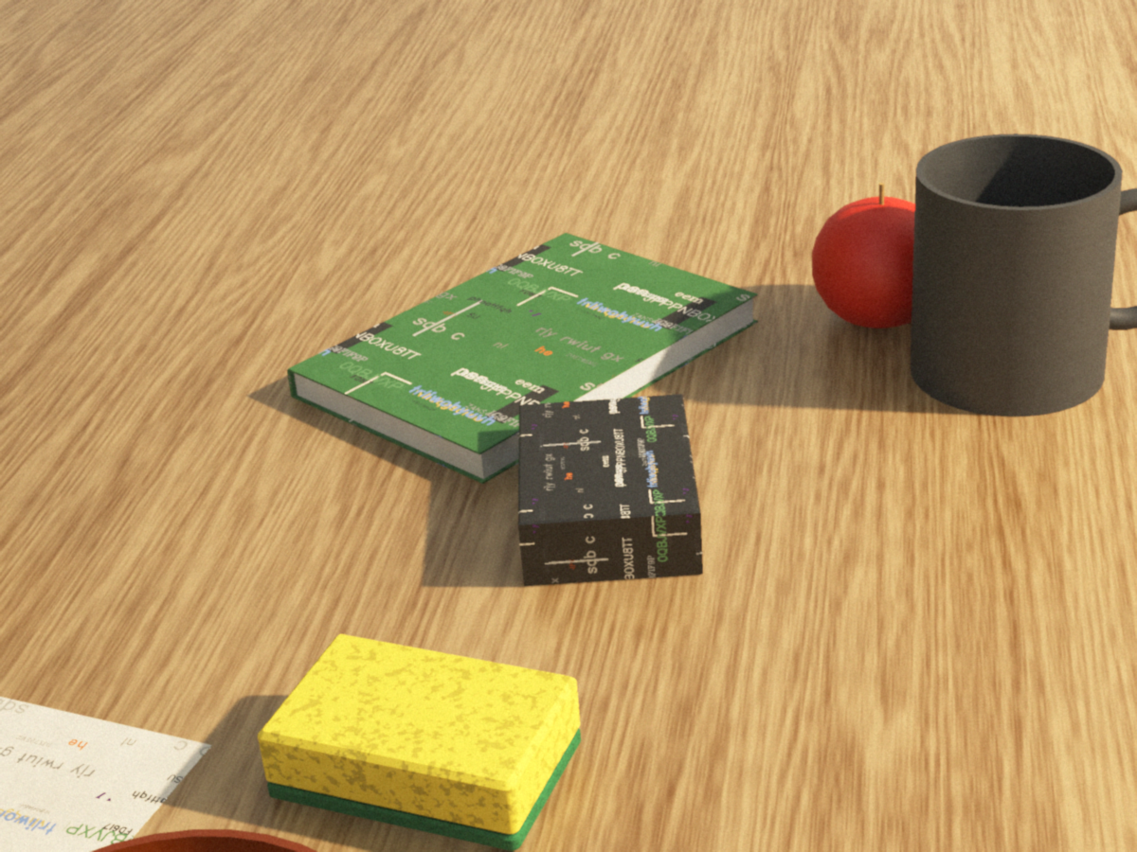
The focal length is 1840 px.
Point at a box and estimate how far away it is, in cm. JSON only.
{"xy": [607, 491], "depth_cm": 70.6}
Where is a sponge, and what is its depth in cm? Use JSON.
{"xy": [423, 740], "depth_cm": 58.6}
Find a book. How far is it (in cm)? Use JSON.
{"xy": [519, 349], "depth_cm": 84.5}
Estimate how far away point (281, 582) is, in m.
0.719
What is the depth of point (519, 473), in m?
0.722
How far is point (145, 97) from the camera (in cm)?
123.8
